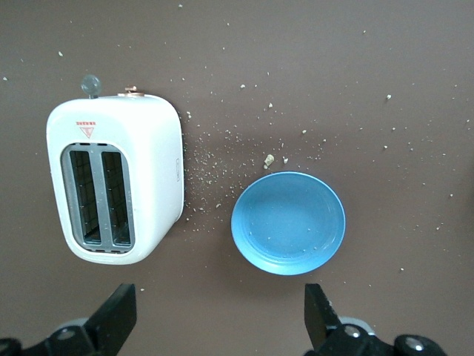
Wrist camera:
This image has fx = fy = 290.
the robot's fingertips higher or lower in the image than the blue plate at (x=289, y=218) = Lower.
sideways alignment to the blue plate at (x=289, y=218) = 9.9 centimeters to the right.
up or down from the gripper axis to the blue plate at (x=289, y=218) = Down.
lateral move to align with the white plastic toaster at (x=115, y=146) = 13.6 centimeters to the left.
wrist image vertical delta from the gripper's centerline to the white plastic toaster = 8.7 centimeters up.
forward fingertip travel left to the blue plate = 34.8 centimeters.
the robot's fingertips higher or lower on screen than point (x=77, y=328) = Higher.
